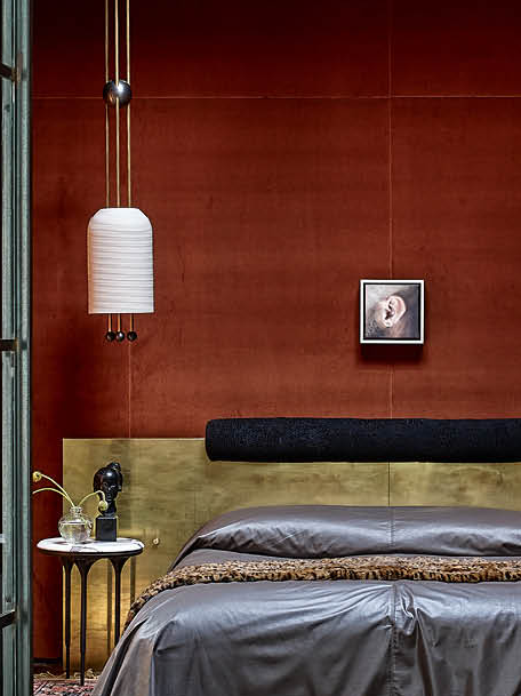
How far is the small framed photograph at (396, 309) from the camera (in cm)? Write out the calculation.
Edges: (391, 280), (391, 345)
Real size ≈ 26.8 cm
Apparent size = 345 - 280 = 65 px
Focal length ≈ 1630 px
Distance from the camera = focal length * real size / apparent size = 1630 * 26.8 / 65 = 672.1 cm
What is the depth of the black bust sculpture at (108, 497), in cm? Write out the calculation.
Edges: (108, 461), (108, 542)
Real size ≈ 32.0 cm
Apparent size = 542 - 461 = 81 px
Distance from the camera = focal length * real size / apparent size = 1630 * 32.0 / 81 = 644.0 cm
